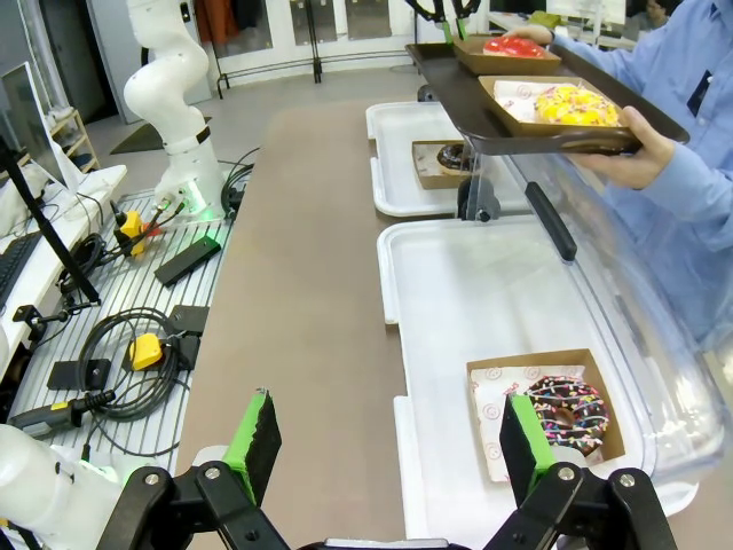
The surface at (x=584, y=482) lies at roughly 8.5 cm from the camera.
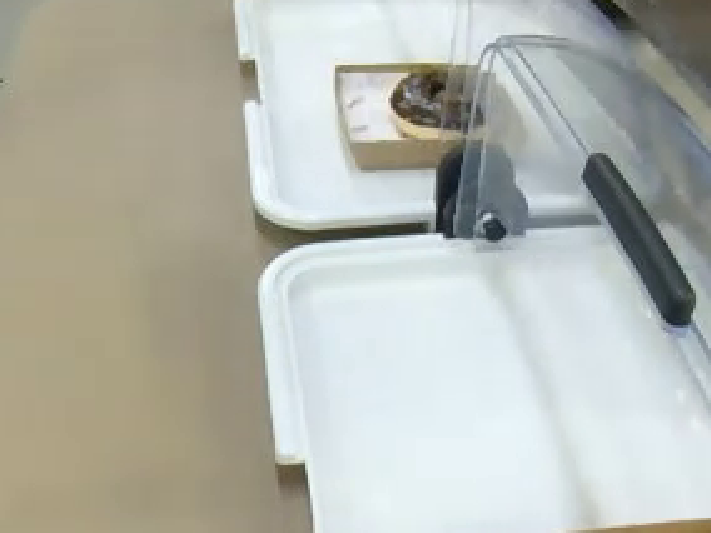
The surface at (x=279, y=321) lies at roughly 54.8 cm from the camera.
